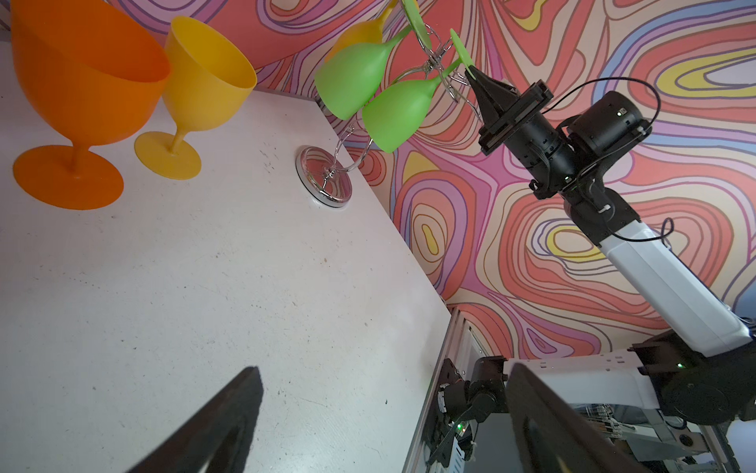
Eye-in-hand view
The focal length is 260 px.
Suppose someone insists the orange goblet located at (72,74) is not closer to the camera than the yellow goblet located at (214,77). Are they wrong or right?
wrong
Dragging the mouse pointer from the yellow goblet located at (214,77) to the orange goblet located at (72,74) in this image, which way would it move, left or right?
left
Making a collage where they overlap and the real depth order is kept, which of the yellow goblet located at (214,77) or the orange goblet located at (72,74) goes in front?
the orange goblet
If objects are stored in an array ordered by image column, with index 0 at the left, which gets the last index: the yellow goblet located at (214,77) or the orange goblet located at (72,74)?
the yellow goblet
